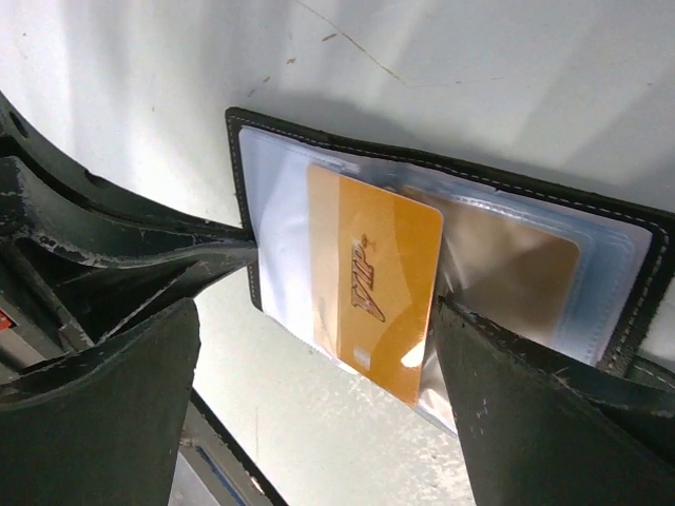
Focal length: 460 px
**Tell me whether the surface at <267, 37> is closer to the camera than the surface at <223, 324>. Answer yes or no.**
Yes

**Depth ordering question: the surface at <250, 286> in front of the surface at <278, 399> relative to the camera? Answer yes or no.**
Yes

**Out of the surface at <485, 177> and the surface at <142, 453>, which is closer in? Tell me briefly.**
The surface at <142, 453>, by the look of it.

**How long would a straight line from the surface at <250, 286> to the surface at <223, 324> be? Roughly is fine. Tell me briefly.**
Straight line: 6cm.

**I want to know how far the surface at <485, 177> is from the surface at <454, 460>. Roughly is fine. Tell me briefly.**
I get 13cm.

